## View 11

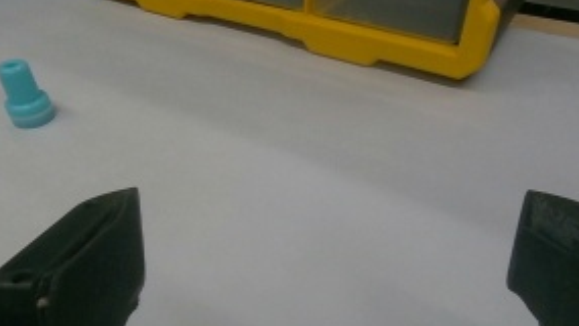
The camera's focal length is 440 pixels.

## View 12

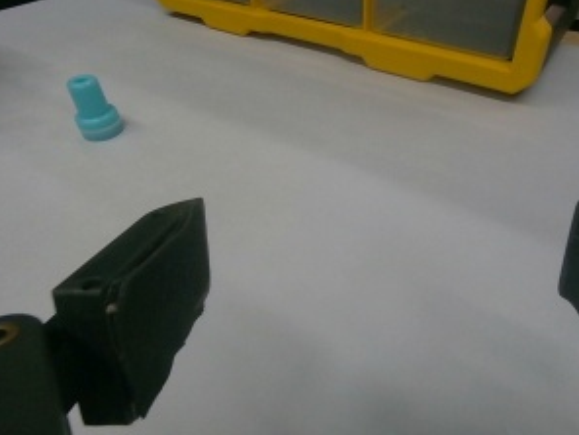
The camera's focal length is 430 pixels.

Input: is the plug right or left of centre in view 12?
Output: Left.
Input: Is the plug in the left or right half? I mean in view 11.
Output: Left.
